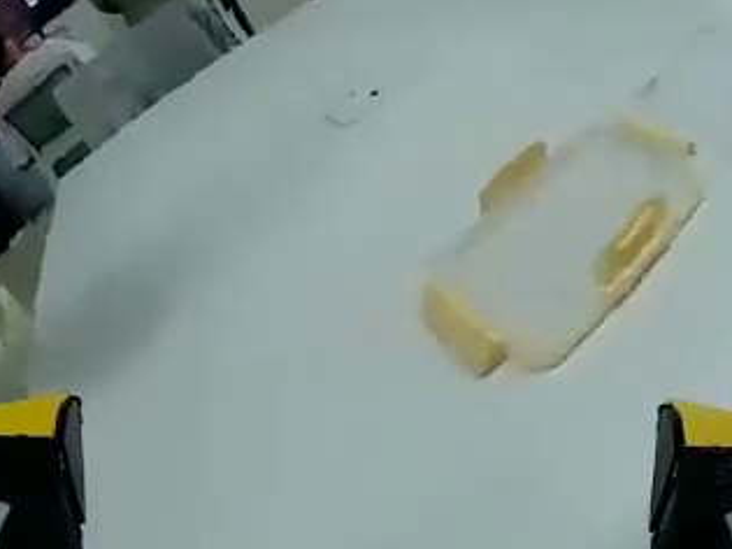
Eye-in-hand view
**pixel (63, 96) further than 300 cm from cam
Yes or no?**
no

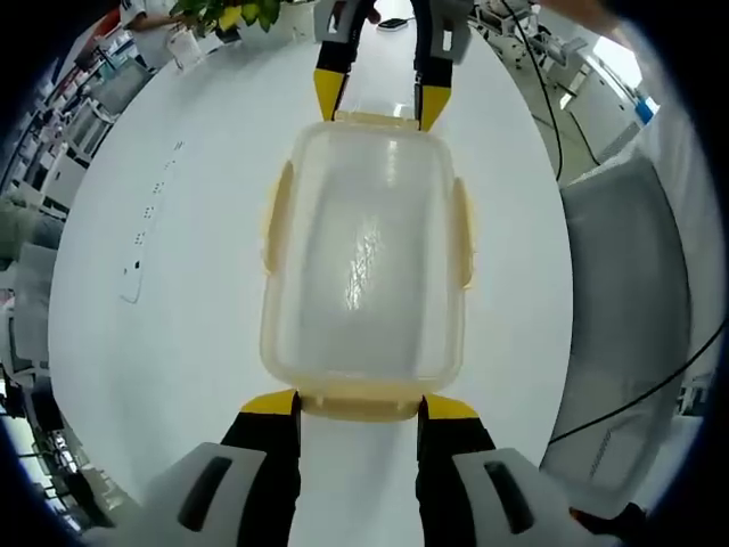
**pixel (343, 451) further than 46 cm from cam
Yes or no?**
no

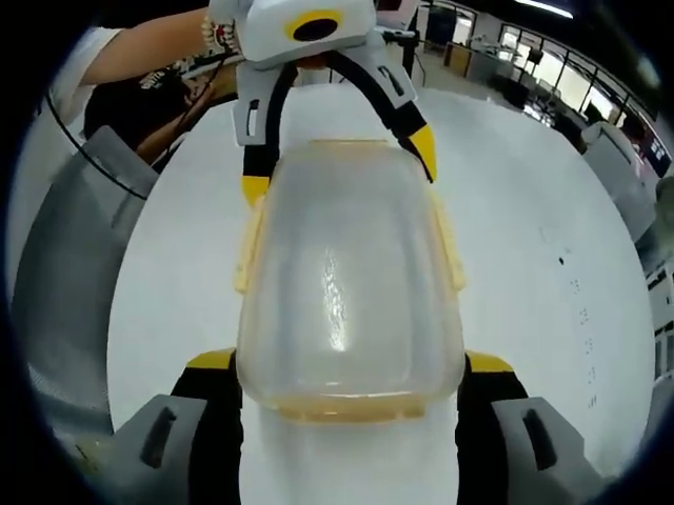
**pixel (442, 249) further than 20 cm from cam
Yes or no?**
no

